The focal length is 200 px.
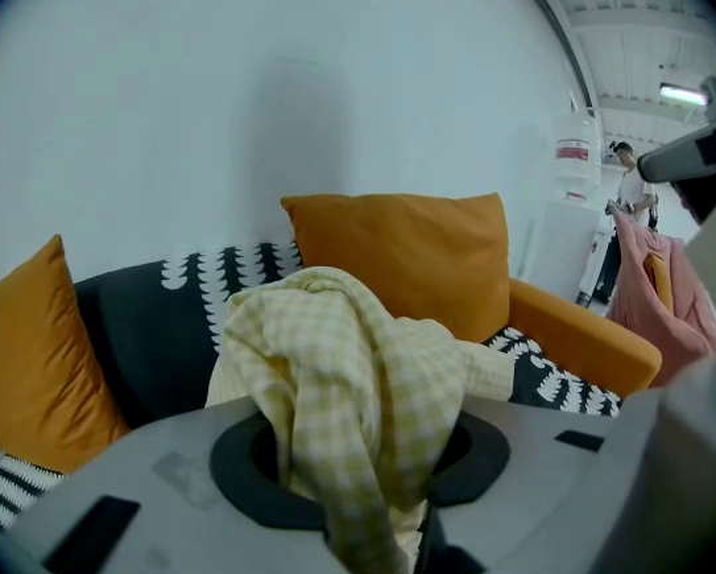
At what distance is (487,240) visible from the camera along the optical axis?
36.2 cm

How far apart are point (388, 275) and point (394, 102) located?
41.4 cm

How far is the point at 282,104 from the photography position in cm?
26.7

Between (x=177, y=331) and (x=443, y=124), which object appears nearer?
(x=177, y=331)

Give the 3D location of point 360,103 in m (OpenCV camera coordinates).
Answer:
(0.008, -0.382, 0.326)

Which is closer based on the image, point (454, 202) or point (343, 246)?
point (343, 246)

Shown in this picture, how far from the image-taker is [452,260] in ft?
1.076

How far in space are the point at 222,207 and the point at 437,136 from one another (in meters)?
0.544

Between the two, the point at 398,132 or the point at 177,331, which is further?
the point at 398,132

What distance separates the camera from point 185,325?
238 millimetres

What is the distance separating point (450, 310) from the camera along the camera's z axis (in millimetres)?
335

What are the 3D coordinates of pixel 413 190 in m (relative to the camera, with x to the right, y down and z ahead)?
(0.141, -0.244, 0.467)

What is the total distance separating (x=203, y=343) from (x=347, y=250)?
0.260 m

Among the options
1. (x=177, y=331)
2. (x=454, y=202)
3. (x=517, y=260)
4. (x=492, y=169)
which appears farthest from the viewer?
(x=517, y=260)

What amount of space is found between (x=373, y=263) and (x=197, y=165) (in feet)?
1.107

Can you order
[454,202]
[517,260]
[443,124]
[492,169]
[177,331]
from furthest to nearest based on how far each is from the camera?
1. [517,260]
2. [492,169]
3. [443,124]
4. [454,202]
5. [177,331]

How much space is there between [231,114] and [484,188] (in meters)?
0.767

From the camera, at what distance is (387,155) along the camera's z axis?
0.400 metres

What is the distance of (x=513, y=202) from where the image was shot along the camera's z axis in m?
0.741

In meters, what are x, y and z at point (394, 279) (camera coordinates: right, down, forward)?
(0.054, -0.012, 0.288)

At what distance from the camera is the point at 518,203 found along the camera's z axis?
77.1 centimetres

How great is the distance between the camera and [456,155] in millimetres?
494

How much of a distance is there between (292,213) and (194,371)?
0.281 m
